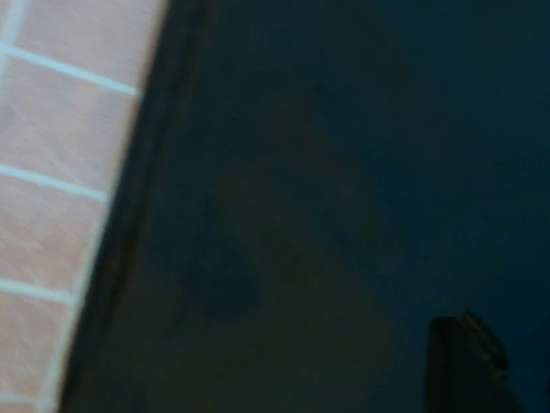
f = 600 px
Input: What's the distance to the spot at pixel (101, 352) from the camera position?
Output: 0.229 m
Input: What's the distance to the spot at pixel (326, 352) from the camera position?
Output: 0.254 m
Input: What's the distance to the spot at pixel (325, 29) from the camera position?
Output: 0.234 m
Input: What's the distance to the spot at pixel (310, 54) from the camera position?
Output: 0.234 m
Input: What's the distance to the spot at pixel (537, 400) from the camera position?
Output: 0.292 m
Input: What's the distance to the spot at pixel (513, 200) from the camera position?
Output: 0.273 m
